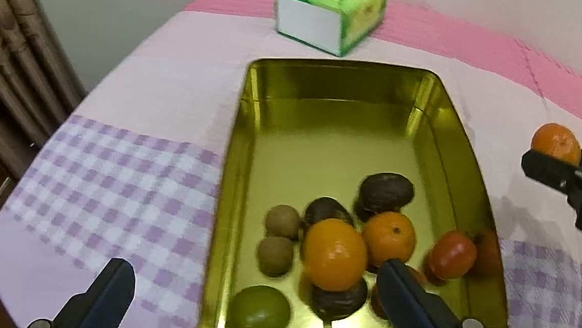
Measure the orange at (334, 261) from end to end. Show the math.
Actual size ≈ 3.8 cm
Opposite edges: (334, 218), (334, 291)
Apparent size = 291 − 218 = 73 px
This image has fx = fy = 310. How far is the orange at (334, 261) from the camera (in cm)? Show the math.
Depth = focal length × actual size ÷ apparent size = 310 × 3.8 ÷ 73 = 16.1 cm
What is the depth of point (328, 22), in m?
0.310
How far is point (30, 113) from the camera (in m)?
0.829
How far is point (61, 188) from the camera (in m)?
0.256
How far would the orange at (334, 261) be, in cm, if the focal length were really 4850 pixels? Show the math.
Depth = focal length × actual size ÷ apparent size = 4850 × 3.8 ÷ 73 = 252.5 cm
